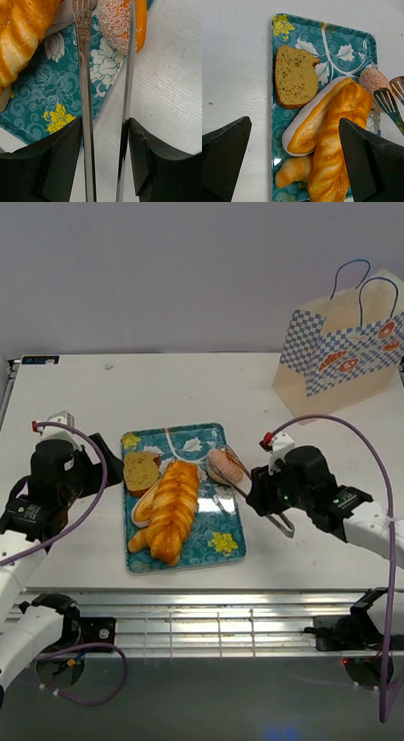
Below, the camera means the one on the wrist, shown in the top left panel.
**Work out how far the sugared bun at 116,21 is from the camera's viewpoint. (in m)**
around 0.176 metres

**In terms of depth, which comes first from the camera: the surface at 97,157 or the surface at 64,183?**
the surface at 64,183

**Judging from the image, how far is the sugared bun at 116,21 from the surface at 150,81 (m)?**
around 0.090 metres

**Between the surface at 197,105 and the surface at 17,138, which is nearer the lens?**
the surface at 197,105

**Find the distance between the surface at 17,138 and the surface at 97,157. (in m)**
around 0.141 metres

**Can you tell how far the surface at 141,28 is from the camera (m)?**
around 0.173 metres

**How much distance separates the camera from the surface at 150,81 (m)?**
around 0.221 metres

